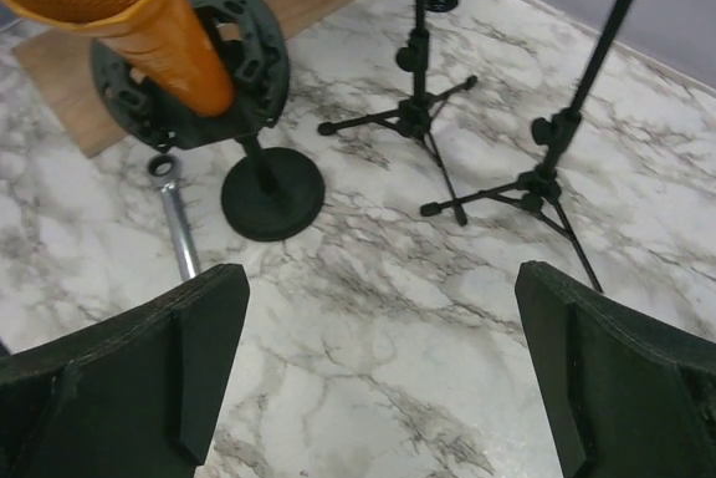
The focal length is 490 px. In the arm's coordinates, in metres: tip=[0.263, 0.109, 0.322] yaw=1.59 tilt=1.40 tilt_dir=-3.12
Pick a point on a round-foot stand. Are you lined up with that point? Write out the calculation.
Round-foot stand: pixel (275, 188)
Going straight down, the gripper lands at: (397, 413)
Error right in the image ≈ -0.124 m
Error up in the image ≈ 0.215 m
Image right, in the arm's axes = (cos(yaw), sin(yaw)) = (cos(1.59), sin(1.59)) = (-0.019, 1.000)
Image up, in the arm's axes = (-sin(yaw), cos(yaw)) = (-1.000, -0.019)
Move = error right × image right + error up × image up = -0.124 × (-0.019, 1.000) + 0.215 × (-1.000, -0.019) = (-0.213, -0.128) m
Goal = tip + move = (0.263, 0.109) + (-0.213, -0.128) = (0.050, -0.019) m
Length of the move = √((-0.213)² + (-0.128)²) = 0.249 m
Lined up (within 0.02 m)? 0.249 ≥ 0.02, so no
